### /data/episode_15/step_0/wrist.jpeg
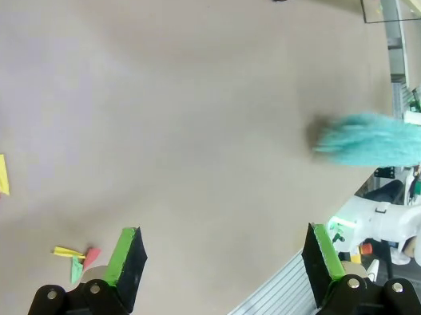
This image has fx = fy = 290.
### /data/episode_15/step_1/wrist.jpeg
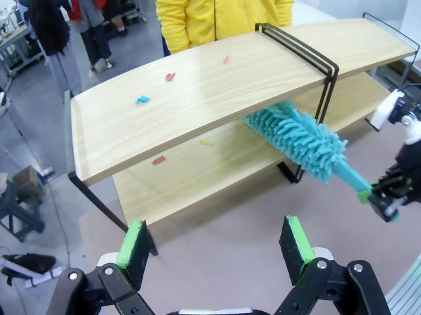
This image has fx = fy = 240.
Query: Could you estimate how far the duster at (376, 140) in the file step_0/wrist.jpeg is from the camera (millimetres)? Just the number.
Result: 435
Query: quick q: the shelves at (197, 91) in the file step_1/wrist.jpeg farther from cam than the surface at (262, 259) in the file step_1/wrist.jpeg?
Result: no
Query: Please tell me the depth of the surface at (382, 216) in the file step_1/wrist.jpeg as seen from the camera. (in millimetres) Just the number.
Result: 242
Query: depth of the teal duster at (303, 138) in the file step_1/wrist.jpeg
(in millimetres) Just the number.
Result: 372
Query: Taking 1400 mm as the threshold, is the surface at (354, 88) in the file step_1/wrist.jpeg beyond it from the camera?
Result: no
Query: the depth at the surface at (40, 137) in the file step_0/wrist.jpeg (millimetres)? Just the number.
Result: 195
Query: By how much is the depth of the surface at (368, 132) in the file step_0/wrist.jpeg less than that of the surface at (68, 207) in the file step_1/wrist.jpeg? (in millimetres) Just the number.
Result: 1179
